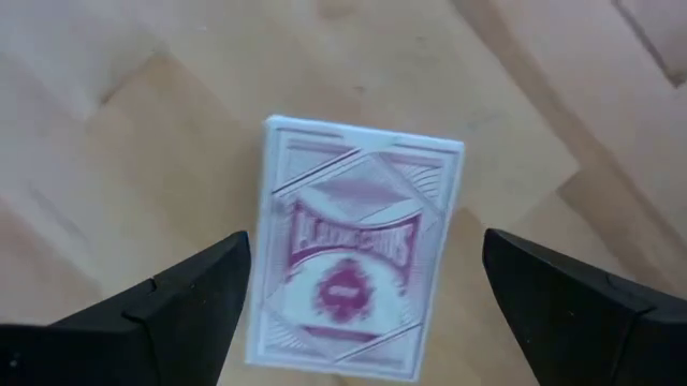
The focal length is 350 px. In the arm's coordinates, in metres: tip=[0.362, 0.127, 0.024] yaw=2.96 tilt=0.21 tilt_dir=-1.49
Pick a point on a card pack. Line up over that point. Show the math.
Card pack: at (355, 252)
Spot straight below the gripper: (374, 241)
Offset right in the image ≈ -0.007 m
Offset up in the image ≈ -0.004 m
Image right, in the arm's axes = (cos(yaw), sin(yaw)) = (cos(2.96), sin(2.96)) = (-0.984, 0.181)
Image up, in the arm's axes = (-sin(yaw), cos(yaw)) = (-0.181, -0.984)
Move = offset right × image right + offset up × image up = -0.007 × (-0.984, 0.181) + (-0.004) × (-0.181, -0.984) = (0.008, 0.003) m
Goal = tip + move = (0.362, 0.127) + (0.008, 0.003) = (0.370, 0.130) m
Length of the move = √(0.008² + 0.003²) = 0.009 m
Lined up already (within 0.02 m)? 0.009 < 0.02, so yes
